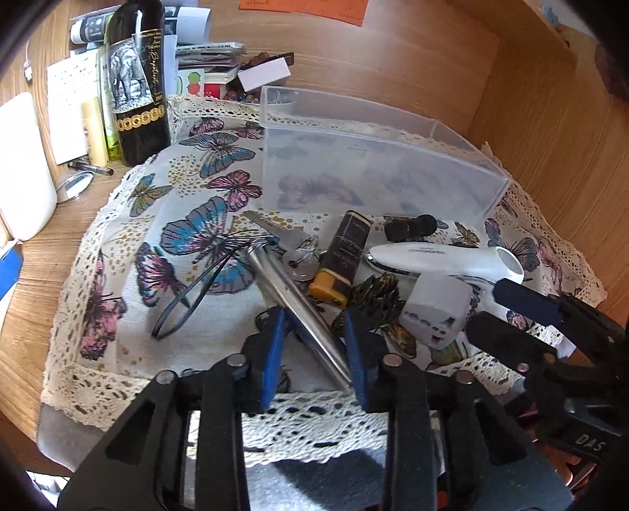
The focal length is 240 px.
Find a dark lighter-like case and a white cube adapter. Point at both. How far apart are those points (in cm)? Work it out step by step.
Dark lighter-like case: at (348, 244), depth ≈ 15.9 cm
White cube adapter: at (436, 309), depth ≈ 11.5 cm
Offset across the image ≈ 5.6 cm
Depth offset = 15.9 - 11.5 = 4.4 cm
Straight-line distance = √(offset across the image² + depth offset²) = √(5.6² + 4.4²) = 7.1 cm
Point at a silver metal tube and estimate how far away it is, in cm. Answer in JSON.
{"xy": [298, 307], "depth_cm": 12.3}
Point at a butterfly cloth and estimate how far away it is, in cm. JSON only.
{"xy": [129, 244], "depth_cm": 12.2}
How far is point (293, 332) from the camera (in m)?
0.122
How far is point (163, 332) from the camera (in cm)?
10.3
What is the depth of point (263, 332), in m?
0.098
